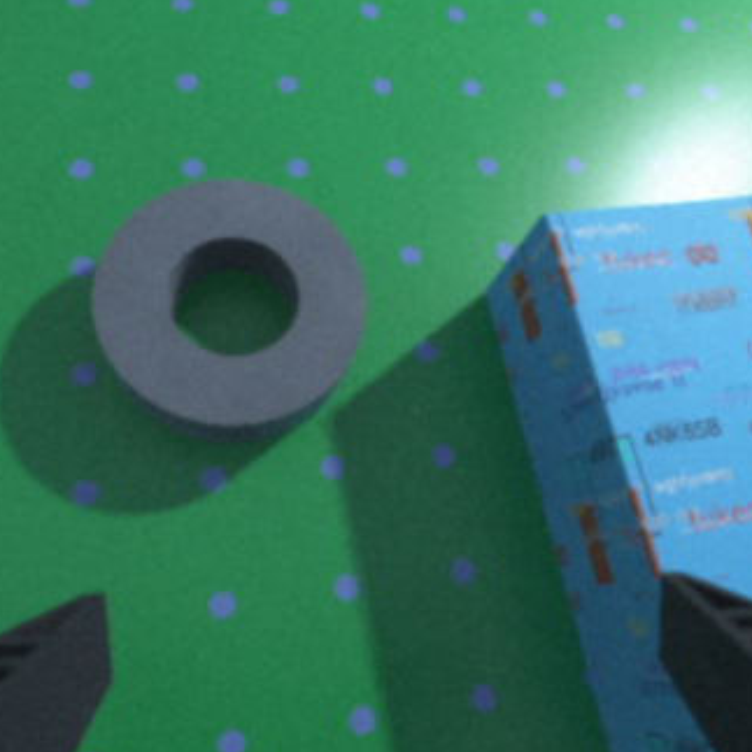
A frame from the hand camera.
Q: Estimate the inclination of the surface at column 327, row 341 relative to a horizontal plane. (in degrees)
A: 0 degrees
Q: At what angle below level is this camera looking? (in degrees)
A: 69 degrees
